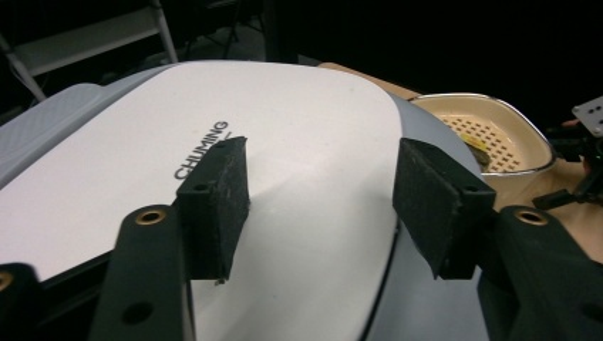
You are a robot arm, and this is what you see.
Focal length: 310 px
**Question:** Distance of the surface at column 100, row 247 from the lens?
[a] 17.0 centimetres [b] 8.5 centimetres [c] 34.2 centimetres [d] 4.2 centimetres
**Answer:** b

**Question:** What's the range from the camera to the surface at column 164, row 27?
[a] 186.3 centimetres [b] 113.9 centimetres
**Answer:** a

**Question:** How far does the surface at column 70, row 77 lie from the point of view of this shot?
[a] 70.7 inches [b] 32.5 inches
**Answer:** a

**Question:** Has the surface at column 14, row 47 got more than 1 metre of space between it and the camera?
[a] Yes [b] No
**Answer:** a

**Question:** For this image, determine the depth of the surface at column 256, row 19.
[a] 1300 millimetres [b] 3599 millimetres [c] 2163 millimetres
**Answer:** c

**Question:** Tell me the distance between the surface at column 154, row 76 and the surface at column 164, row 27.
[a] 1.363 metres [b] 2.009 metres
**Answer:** b

